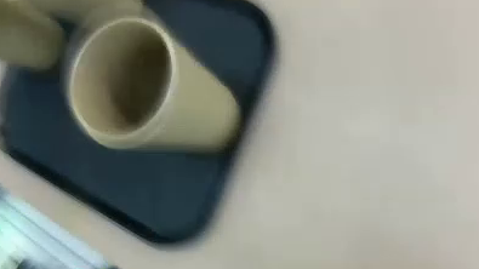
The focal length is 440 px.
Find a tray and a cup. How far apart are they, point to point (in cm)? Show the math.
Tray: at (160, 194), depth ≈ 46.3 cm
Cup: at (140, 91), depth ≈ 39.1 cm
Difference across the image ≈ 9.7 cm
Depth difference = 46.3 − 39.1 = 7.2 cm
Total distance = √(difference across the image² + depth difference²) = √(9.7² + 7.2²) = 12.1 cm
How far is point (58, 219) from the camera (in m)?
0.51
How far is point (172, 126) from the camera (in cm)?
31.0
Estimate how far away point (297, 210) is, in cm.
41.4
